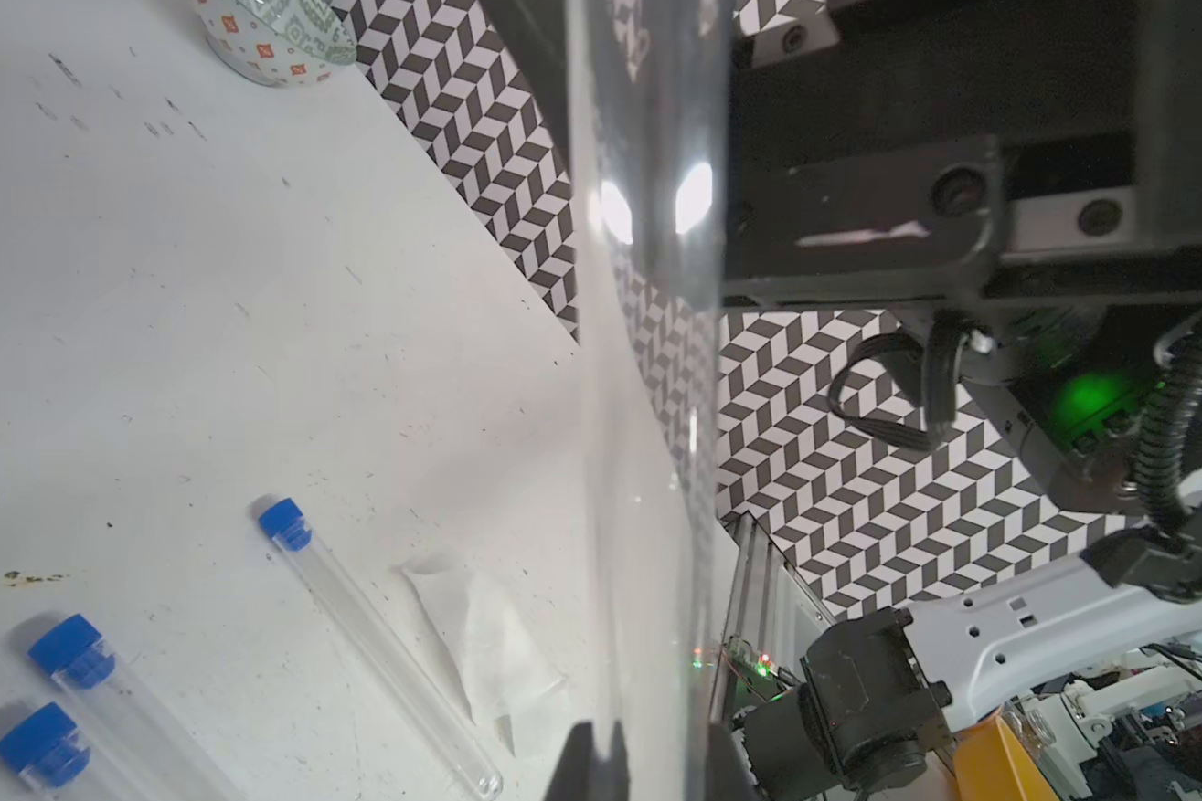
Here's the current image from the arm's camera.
Query: Were the photo reflected across its horizontal midline, where would the blue cap at (46, 744) end up, right or left?
Result: left
Query: In a mirror-image copy of this photo, is the blue cap at (46, 744) to the right or left of the white tissue at (515, 687)?
Result: right
Query: If each were laid down on its own shelf, which would need the shorter shelf, the blue cap at (46, 744) or the white tissue at (515, 687)?
Result: the blue cap
Query: If a second camera were placed far out along the first camera's view direction, facing back at it, which object would it see as more distant, the blue cap at (46, 744) or the white tissue at (515, 687)?
Result: the blue cap
